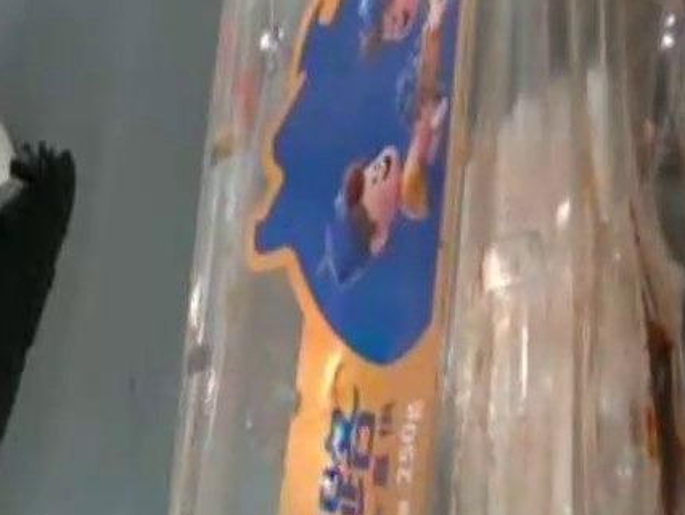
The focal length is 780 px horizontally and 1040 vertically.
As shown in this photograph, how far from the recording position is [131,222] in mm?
253

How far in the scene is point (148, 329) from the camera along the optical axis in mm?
234

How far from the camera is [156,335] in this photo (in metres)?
0.230

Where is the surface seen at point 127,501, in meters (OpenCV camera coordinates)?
(-0.061, 0.052, 0.226)

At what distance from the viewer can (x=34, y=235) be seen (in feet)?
0.339

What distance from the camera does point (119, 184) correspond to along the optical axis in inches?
10.35

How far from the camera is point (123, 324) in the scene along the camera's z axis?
0.804 feet

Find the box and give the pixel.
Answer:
[460, 243]

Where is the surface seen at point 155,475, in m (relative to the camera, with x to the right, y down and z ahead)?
(-0.051, 0.045, 0.218)

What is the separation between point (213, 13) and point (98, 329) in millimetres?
85

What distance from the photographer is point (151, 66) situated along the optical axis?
0.862 feet

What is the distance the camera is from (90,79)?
29.7 centimetres
